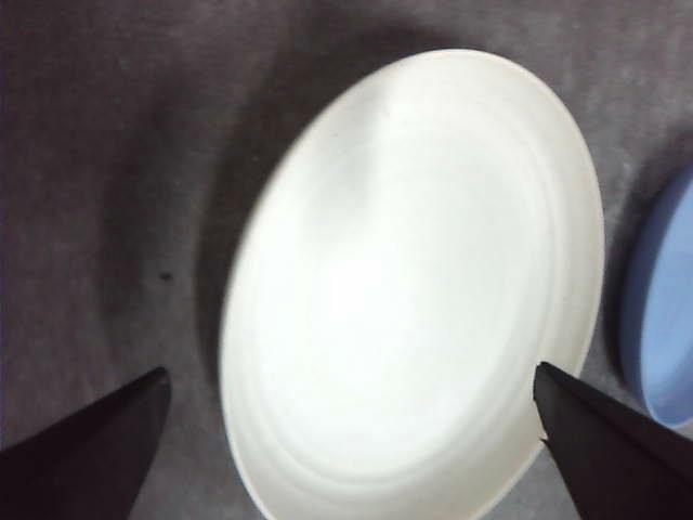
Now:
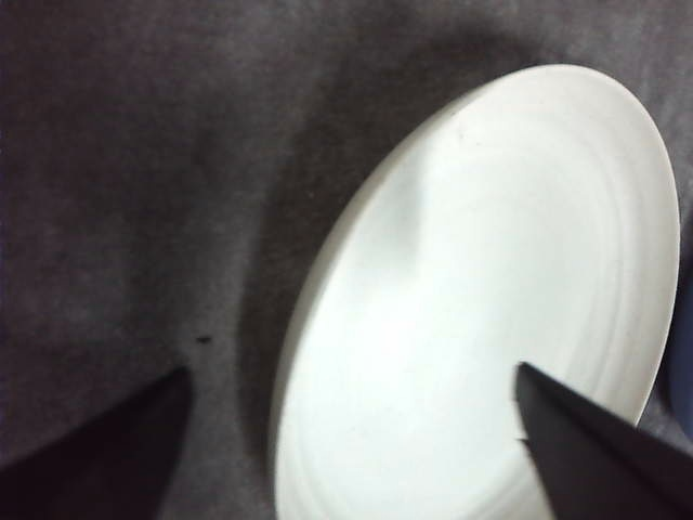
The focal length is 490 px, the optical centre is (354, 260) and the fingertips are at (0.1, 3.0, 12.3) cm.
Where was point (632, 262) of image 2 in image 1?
[563, 233]
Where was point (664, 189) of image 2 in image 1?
[582, 164]
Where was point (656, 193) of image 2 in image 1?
[576, 168]
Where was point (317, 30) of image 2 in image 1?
[254, 23]
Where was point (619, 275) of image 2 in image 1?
[552, 245]
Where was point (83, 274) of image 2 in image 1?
[64, 213]
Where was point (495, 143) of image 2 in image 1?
[418, 119]
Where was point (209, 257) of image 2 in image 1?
[168, 206]
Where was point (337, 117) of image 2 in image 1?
[276, 94]
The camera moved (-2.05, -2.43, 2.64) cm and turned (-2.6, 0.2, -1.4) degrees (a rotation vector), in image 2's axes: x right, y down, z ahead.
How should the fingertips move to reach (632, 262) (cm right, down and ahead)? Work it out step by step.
Same point in image 1: (563, 233)
Lens distortion: small
Corrected for the turn = (563, 233) rotated by (2.6, -0.2, 1.4) degrees = (563, 216)
Disparity in x = 563 - 632 = -69 px
Pixels from centre = 563 - 354 = 209 px
Depth = (focal length * move right - pixels from centre * move ahead) / disparity = (490 * (-2.05) - 209 * 2.64) / (-69) = (-1004.5 - 551.76) / (-69) = -1556.26 / (-69) = 22.6 cm
Right of the camera = (x - centre x) * depth / focal length = (632 - 354) * 22.6 / 490 = 12.8 cm
Down from the camera = (y - centre y) * depth / focal length = (262 - 260) * 22.6 / 490 = 0.1 cm
From the fingertips = (right, down, depth) - fingertips = (12.8, 0.1, 22.6) - (0.1, 3.0, 12.3) = (12.7, -2.9, 10.3) cm
If I closed now, would that point be between the fingertips? no
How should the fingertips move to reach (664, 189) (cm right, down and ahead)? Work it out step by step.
Same point in image 1: (582, 164)
Lens distortion: small
Corrected for the turn = (582, 164) rotated by (2.6, -0.2, 1.4) degrees = (585, 147)
Disparity in x = 585 - 664 = -79 px
Pixels from centre = 585 - 354 = 231 px
Depth = (focal length * move right - pixels from centre * move ahead) / disparity = (490 * (-2.05) - 231 * 2.64) / (-79) = (-1004.5 - 609.84) / (-79) = -1614.34 / (-79) = 20.4 cm
Right of the camera = (x - centre x) * depth / focal length = (664 - 354) * 20.4 / 490 = 12.9 cm
Down from the camera = (y - centre y) * depth / focal length = (189 - 260) * 20.4 / 490 = -3.0 cm
From the fingertips = (right, down, depth) - fingertips = (12.9, -3.0, 20.4) - (0.1, 3.0, 12.3) = (12.8, -6.0, 8.1) cm
If I closed now, would that point be between the fingertips? no
